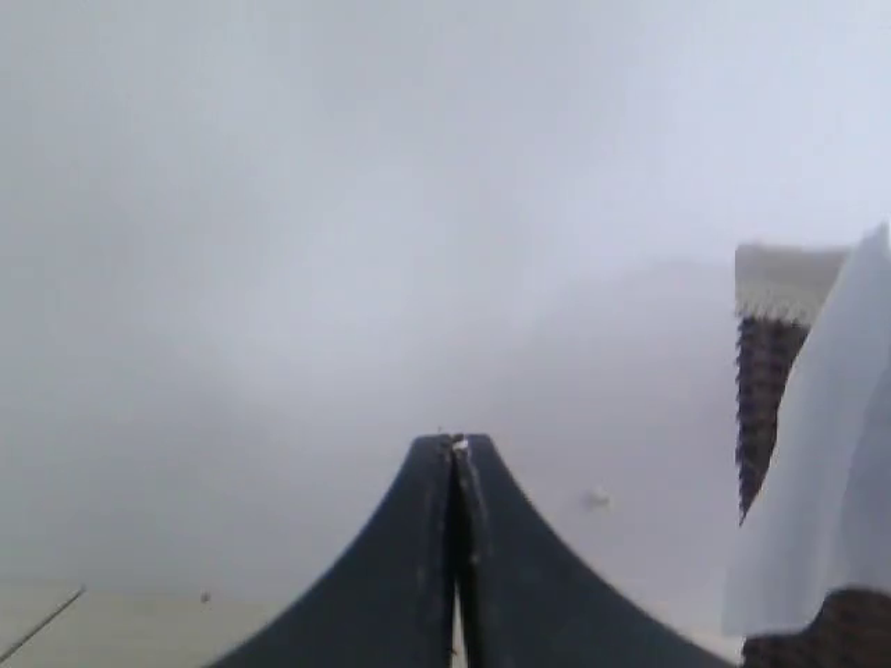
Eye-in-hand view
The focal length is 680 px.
To center on the T-shirt at <822, 472>, the arm must translate right.
To grasp the basket at <765, 404>, the jaws have to slide right.
Depth-wise, along the approach, the T-shirt at <822, 472> lies in front of the fingers by 19.8 cm.
Along the tool axis, the basket at <765, 404> sits beyond the tool tip by 32.1 cm.
